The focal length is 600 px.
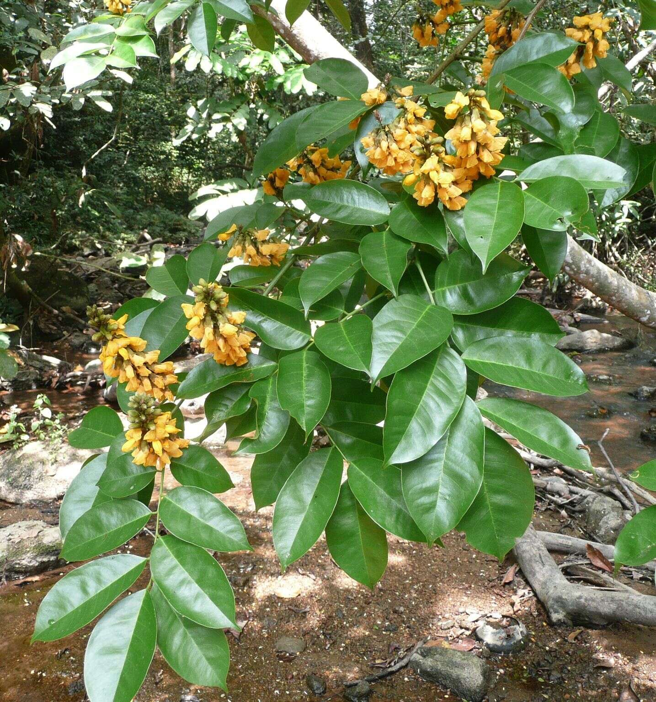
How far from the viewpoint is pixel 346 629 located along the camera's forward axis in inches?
91.7

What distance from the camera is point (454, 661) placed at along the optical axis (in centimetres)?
205

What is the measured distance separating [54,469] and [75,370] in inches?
86.8

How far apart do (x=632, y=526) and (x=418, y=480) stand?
0.93ft

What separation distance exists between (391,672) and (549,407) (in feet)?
10.6

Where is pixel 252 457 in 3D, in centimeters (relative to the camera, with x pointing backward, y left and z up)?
(-381, 48, -67)

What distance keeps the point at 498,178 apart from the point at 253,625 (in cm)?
205

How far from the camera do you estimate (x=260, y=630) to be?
2.33 metres

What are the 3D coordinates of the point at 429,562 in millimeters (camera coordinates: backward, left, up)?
(-2715, -454, -948)

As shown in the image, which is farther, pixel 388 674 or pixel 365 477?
pixel 388 674

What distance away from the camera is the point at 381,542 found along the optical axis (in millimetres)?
839

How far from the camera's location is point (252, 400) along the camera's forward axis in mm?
855

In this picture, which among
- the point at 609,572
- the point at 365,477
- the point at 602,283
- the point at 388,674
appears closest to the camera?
the point at 365,477

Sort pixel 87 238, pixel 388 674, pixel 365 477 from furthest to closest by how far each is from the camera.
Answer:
pixel 87 238, pixel 388 674, pixel 365 477

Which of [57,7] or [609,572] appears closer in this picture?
[609,572]

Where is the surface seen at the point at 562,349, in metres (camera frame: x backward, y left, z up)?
(-6.29, -2.45, 0.01)

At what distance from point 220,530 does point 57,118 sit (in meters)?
9.66

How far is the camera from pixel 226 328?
801 millimetres

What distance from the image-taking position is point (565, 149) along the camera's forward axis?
908 millimetres

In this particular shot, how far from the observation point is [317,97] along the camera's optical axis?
21.7 feet

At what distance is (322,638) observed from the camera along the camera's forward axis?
7.50 ft

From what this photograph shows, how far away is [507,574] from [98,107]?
9.13m

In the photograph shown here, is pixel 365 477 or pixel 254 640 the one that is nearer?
pixel 365 477
